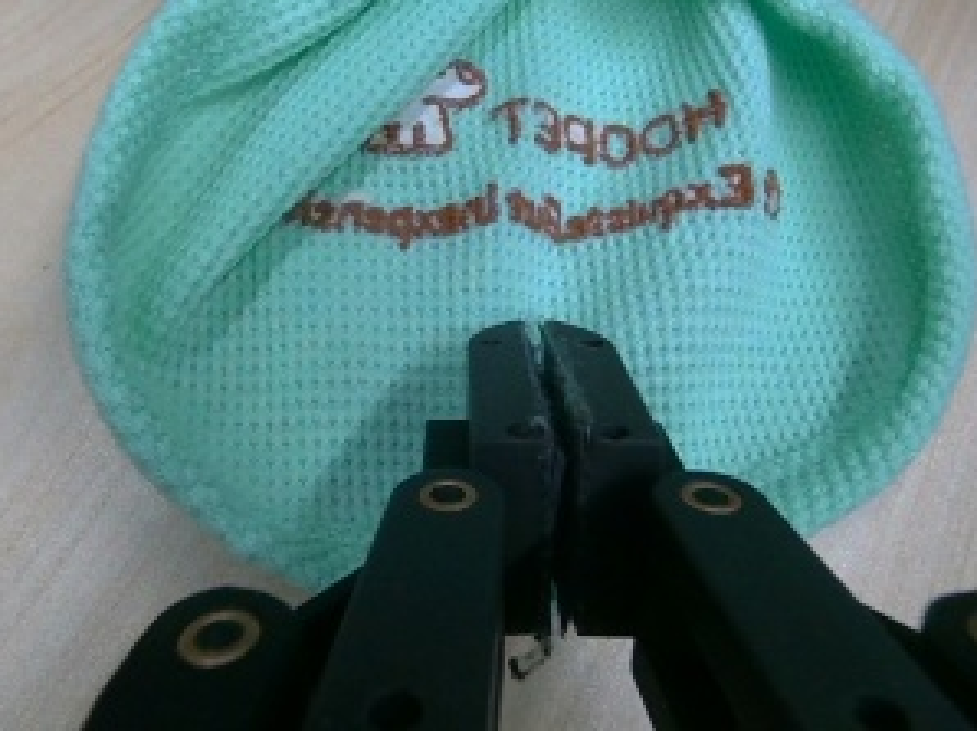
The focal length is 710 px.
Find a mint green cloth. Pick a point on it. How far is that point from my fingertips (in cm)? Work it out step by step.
Where the fingertips would meet: pixel (536, 378), depth ≈ 11.2 cm
Mint green cloth: pixel (434, 142), depth ≈ 10.4 cm
Forward = object depth − fingertip depth = 10.4 − 11.2 = -0.8 cm
Right of the fingertips ≈ -1.6 cm
Down from the fingertips ≈ -3.5 cm
Total distance = √(forward² + right² + down²) = √((-0.8)² + (-1.6)² + (-3.5)²) = 3.9 cm
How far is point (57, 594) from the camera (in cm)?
9.8
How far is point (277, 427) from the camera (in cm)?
9.2
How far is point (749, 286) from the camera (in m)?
0.10
